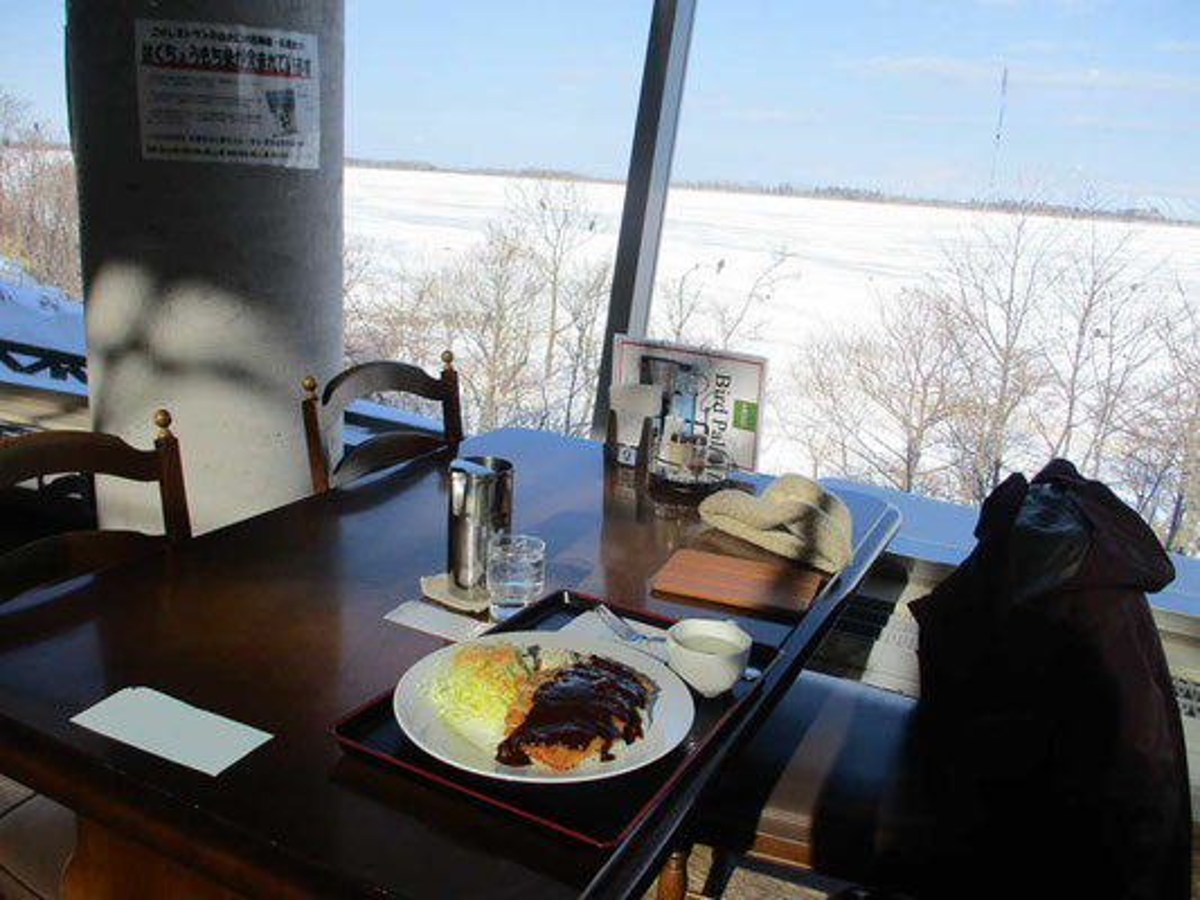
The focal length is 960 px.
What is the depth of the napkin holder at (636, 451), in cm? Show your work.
Edge pixels: (612, 409), (612, 477)
Physical span ≈ 14.0 cm
Apparent span = 477 − 409 = 68 px
Distance from the camera = focal length × physical span ÷ apparent span = 960 × 14.0 ÷ 68 = 197.6 cm
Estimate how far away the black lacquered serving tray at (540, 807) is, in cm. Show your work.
Edge pixels: (337, 737), (774, 651)
Physical span ≈ 40.0 cm
Apparent span = √((774 − 337)² + (737 − 651)²) = 445 px
Distance from the camera = focal length × physical span ÷ apparent span = 960 × 40.0 ÷ 445 = 86.3 cm
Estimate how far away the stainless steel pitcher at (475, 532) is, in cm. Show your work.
Edge pixels: (479, 455), (477, 595)
Physical span ≈ 18.5 cm
Apparent span = √((479 − 477)² + (595 − 455)²) = 140 px
Distance from the camera = focal length × physical span ÷ apparent span = 960 × 18.5 ÷ 140 = 126.9 cm
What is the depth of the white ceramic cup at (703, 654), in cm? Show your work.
Edge pixels: (665, 649), (751, 649)
Physical span ≈ 9.4 cm
Apparent span = 751 − 665 = 86 px
Distance from the camera = focal length × physical span ÷ apparent span = 960 × 9.4 ÷ 86 = 104.9 cm
